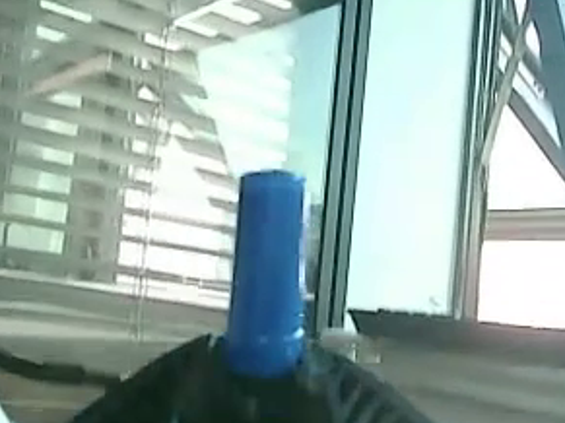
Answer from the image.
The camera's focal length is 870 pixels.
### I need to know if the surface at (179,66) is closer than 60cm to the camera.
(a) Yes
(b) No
b

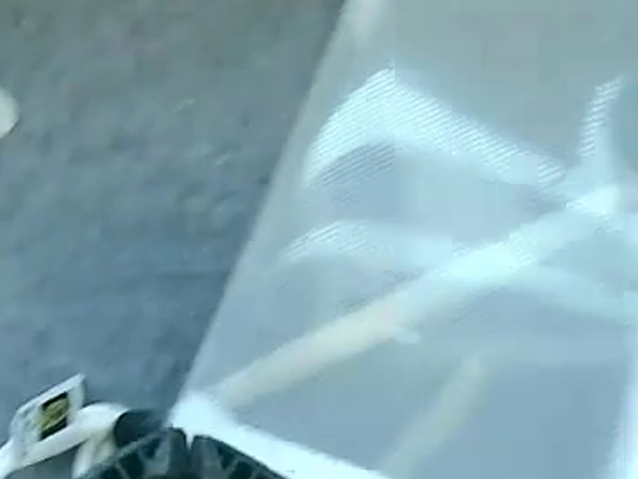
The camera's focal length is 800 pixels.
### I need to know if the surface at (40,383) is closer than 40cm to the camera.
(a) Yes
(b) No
a

